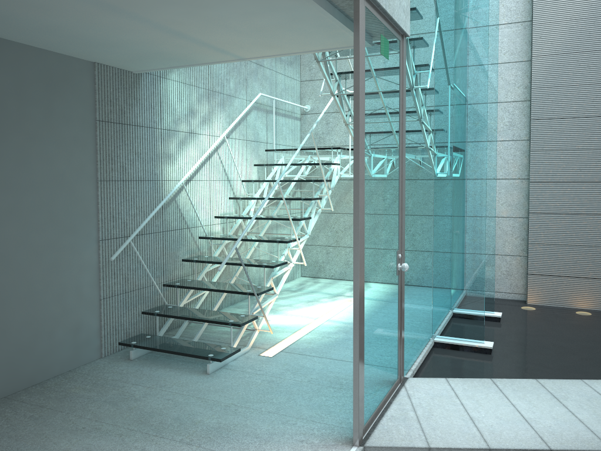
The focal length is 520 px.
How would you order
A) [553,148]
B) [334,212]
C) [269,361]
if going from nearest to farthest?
[269,361], [553,148], [334,212]

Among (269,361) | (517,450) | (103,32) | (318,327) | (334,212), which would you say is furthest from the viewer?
(334,212)

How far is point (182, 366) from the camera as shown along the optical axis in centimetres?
340

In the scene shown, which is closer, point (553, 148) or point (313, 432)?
point (313, 432)

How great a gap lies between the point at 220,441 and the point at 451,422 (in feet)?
3.74

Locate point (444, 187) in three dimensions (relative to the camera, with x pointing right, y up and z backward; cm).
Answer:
(108, 15, -391)

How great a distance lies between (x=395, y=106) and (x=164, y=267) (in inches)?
90.1

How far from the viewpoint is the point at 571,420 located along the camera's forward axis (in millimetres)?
2617

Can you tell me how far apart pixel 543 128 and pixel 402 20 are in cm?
295

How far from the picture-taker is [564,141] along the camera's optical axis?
200 inches

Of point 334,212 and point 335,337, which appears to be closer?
point 335,337

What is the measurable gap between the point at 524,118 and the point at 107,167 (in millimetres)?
4119

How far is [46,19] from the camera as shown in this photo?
8.36 ft

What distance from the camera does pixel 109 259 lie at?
360 cm

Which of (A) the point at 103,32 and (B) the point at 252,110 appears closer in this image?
(A) the point at 103,32

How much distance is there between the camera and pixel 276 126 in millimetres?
5850

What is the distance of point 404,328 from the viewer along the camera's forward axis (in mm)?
3166

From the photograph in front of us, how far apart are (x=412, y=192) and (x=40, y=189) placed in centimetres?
227

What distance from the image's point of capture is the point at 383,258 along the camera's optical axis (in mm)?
2719

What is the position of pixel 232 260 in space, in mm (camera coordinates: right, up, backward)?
(-538, -417, -4092)

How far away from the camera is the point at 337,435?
2473 millimetres

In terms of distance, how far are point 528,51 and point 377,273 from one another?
12.7ft

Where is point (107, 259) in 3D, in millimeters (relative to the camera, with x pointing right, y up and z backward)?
(-1330, -357, -3589)
